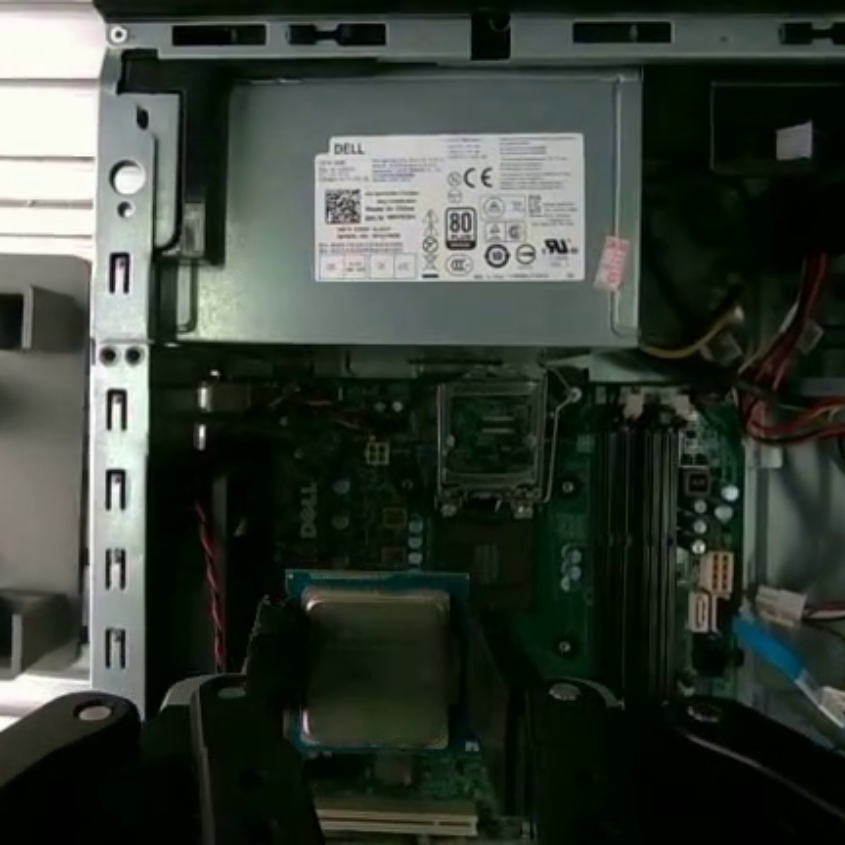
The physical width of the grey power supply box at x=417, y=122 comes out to 7.8 cm.
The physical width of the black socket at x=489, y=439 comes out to 4.9 cm.
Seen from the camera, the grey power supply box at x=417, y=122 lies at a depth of 22.4 cm.
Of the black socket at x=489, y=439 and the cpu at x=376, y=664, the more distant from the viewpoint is the black socket.
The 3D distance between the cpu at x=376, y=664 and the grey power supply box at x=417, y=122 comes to 15.0 cm.
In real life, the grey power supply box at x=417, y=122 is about 11.9 cm long.
